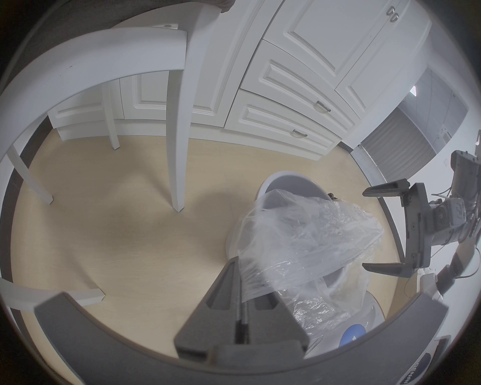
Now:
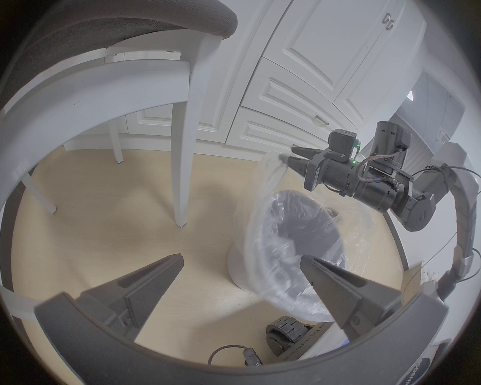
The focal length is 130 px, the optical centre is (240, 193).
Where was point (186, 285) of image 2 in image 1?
[183, 271]
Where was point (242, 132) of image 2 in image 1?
[241, 116]
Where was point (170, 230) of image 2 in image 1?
[167, 214]
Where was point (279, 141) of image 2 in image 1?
[279, 127]
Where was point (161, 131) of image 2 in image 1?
[158, 115]
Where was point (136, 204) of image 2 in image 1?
[133, 189]
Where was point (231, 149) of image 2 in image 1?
[229, 133]
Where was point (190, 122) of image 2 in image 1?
[186, 93]
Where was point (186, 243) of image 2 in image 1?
[183, 227]
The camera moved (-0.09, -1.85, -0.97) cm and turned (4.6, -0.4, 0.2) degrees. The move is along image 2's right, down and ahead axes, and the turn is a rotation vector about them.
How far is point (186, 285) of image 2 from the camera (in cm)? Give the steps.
In image 1: (183, 271)
Lens distortion: too large to triangulate
Depth ≈ 27.9 cm
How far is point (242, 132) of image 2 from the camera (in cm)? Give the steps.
In image 1: (241, 116)
Lens distortion: too large to triangulate
Depth ≈ 52.0 cm
